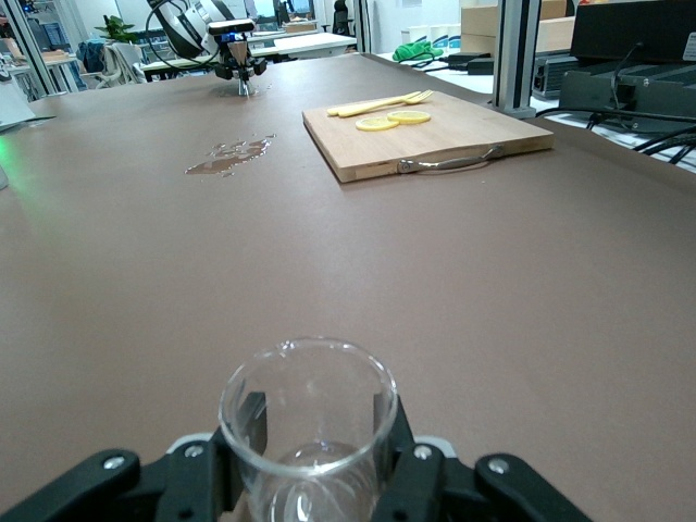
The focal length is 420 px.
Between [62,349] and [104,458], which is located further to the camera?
[62,349]

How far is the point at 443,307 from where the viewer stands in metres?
0.24

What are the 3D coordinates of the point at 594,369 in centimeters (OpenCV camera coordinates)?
(11.0, 4.8, 18.9)

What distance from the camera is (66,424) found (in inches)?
7.55

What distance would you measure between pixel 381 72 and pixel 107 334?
105.8cm

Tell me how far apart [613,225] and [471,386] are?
192 millimetres

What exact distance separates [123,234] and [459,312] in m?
0.30

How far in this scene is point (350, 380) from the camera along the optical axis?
154mm

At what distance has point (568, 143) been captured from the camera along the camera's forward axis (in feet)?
1.53

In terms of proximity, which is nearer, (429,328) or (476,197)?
(429,328)

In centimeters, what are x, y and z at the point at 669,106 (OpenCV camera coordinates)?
(33.7, -16.6, 44.1)

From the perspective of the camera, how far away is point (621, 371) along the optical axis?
0.19 meters

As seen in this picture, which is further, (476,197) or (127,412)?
(476,197)

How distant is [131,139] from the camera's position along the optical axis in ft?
2.38

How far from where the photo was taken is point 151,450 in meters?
0.17

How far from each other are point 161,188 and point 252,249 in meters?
0.22

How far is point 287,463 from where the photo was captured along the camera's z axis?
16.0 centimetres
